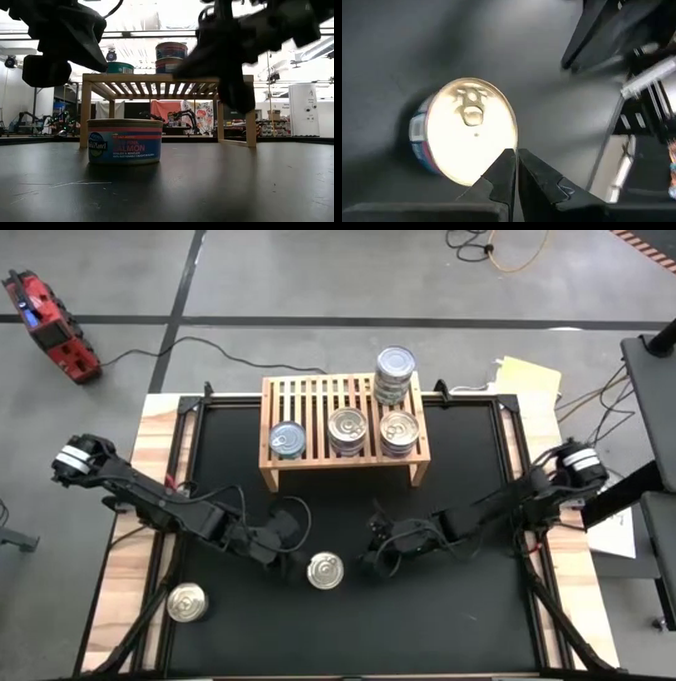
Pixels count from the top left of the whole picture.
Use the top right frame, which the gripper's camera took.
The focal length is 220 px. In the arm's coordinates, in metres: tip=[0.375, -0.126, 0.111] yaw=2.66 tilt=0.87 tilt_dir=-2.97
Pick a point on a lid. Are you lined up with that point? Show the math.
Lid: pixel (470, 127)
Where the gripper would land if lowered straight down: (452, 155)
Error right in the image ≈ 0.014 m
Error up in the image ≈ 0.020 m
Image right, in the arm's axes = (cos(yaw), sin(yaw)) = (cos(2.66), sin(2.66)) = (-0.886, 0.463)
Image up, in the arm's axes = (-sin(yaw), cos(yaw)) = (-0.463, -0.886)
Move = error right × image right + error up × image up = 0.014 × (-0.886, 0.463) + 0.020 × (-0.463, -0.886) = (-0.022, -0.011) m
New position = tip + move = (0.375, -0.126) + (-0.022, -0.011) = (0.353, -0.137) m
Length of the move = √((-0.022)² + (-0.011)²) = 0.025 m
Lined up (within 0.02 m)? 0.025 ≥ 0.02, so no
